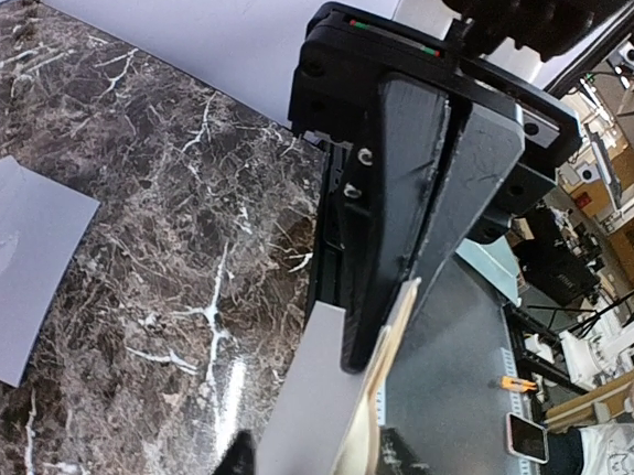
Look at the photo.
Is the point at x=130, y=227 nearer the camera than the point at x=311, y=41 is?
No
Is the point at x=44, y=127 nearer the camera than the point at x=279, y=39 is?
Yes
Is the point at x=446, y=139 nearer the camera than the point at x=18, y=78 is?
Yes
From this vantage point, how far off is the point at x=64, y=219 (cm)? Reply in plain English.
Its depth is about 33.3 cm.
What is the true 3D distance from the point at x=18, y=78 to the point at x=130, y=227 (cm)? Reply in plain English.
~30.1 cm
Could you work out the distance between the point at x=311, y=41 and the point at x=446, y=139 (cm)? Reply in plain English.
That's roughly 4.9 cm.
